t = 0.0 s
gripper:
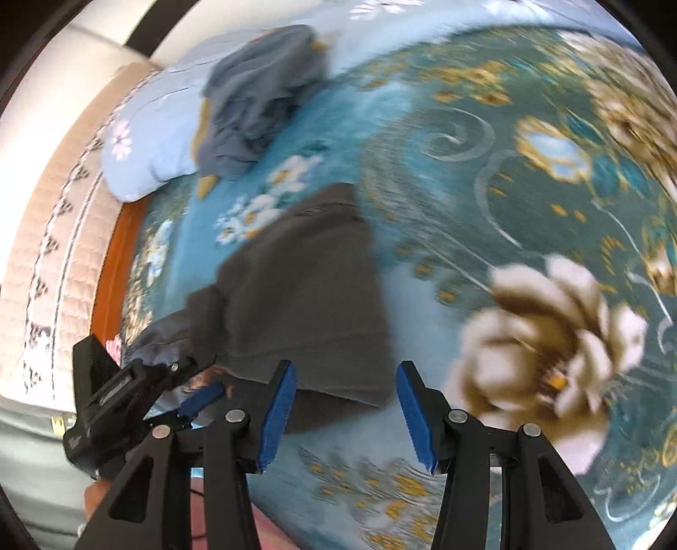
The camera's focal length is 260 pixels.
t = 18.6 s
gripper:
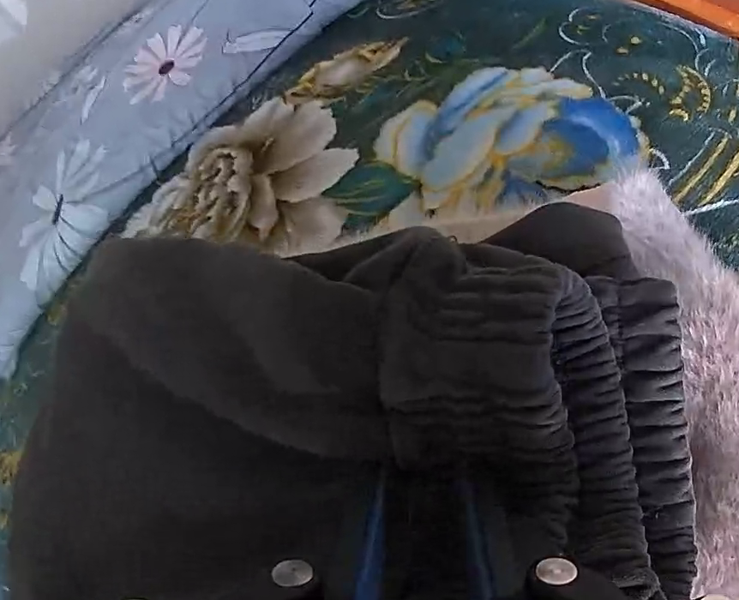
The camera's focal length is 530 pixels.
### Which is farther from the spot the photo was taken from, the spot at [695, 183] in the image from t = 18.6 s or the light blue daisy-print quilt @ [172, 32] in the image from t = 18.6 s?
the light blue daisy-print quilt @ [172, 32] in the image from t = 18.6 s

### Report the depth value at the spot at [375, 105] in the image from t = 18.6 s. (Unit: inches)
17.0 inches

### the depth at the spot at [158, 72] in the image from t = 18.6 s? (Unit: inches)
22.7 inches

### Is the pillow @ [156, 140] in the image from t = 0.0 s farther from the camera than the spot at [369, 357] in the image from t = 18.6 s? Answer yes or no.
yes

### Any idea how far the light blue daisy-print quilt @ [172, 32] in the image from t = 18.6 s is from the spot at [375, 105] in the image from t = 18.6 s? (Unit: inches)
14.4 inches

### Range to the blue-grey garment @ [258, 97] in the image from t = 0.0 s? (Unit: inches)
11.6 inches

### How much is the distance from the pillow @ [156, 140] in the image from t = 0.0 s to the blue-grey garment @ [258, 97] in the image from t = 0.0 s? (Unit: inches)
20.5 inches

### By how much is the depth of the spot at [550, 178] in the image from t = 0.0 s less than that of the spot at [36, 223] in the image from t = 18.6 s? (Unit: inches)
15.9 inches

